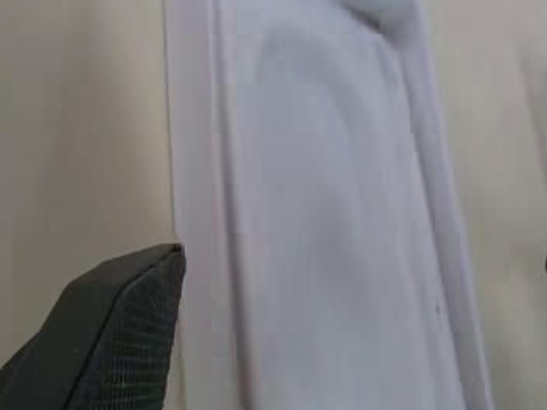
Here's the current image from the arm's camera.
Say the depth of pixel <181, 112>. Tell me briefly.

14.9cm or so.

Say the depth of pixel <252, 241>. Tell me briefly.

13.9cm or so.

Say the depth of pixel <412, 378>. Tell me briefly.

17.5cm or so.

Say the depth of pixel <148, 157>. Tell me briefly.

14.3cm or so.

Say the depth of pixel <386, 198>. Tell me briefly.

18.9cm or so.

Say the depth of pixel <258, 275>. Tell me briefly.

13.9cm or so.

